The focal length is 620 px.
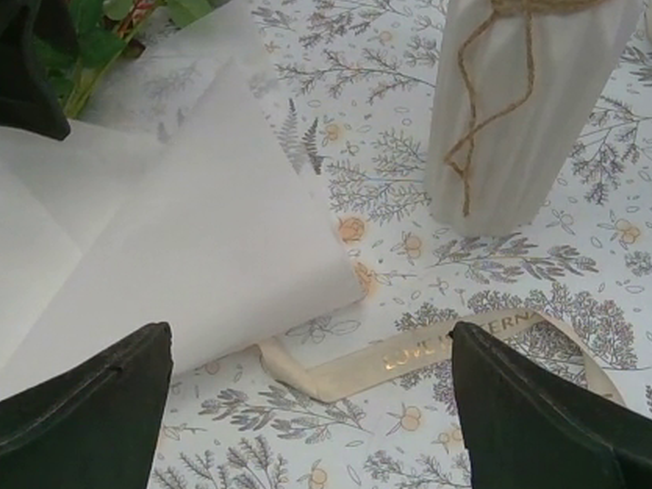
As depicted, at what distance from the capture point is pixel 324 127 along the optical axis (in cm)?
46.8

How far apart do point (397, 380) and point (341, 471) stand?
0.067 m

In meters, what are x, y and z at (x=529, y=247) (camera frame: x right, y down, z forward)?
(0.138, 0.002, 0.420)

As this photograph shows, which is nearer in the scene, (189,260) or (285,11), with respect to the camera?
(189,260)

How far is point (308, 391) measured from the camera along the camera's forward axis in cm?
39.2

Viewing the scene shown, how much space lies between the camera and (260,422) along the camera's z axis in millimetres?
392

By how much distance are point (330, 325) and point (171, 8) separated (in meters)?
0.286

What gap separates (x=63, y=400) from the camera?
0.093 metres

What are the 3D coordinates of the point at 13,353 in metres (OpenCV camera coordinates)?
(-0.209, 0.073, 0.403)

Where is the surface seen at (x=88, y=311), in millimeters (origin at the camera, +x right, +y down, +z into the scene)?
(-156, 44, 398)

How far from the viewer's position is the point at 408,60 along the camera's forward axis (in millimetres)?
484

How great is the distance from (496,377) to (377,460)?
288mm

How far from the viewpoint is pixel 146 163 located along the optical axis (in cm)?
46.8

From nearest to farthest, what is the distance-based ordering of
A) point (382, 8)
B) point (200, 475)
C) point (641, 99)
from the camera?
1. point (200, 475)
2. point (641, 99)
3. point (382, 8)

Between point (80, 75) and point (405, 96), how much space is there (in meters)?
0.251

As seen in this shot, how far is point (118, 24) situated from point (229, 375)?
0.285 metres

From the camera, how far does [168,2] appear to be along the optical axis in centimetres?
48.9

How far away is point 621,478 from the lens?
6.6 cm

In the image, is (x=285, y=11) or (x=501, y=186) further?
(x=285, y=11)

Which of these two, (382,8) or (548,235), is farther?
(382,8)

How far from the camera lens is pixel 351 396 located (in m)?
0.393

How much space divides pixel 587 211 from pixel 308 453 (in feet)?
0.816

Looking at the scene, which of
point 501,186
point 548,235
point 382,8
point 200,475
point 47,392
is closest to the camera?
point 47,392
